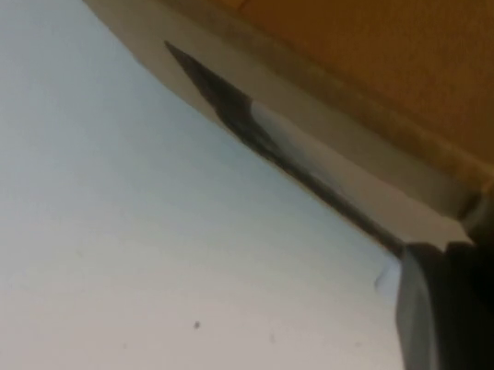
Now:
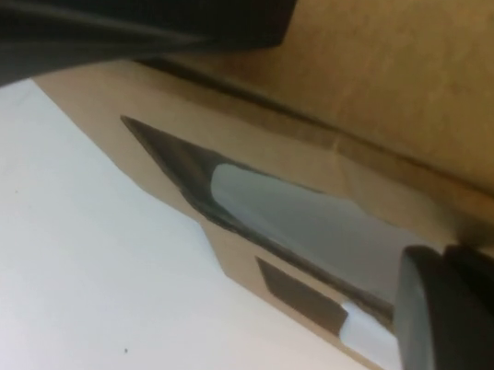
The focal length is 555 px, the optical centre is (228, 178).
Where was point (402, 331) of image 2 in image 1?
on the gripper
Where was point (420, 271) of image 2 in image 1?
on the gripper
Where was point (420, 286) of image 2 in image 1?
on the gripper
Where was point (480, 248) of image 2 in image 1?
on the gripper
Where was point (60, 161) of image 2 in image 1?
out of view
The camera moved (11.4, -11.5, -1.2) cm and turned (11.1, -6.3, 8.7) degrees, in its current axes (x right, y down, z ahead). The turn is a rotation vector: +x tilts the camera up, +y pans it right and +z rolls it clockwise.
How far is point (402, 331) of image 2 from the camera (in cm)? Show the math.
In image 1: it moves with the camera, so can't triangulate
Depth by eye ≈ 11.4 cm
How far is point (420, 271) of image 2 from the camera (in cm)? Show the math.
In image 1: it moves with the camera, so can't triangulate
Depth by eye ≈ 10.1 cm
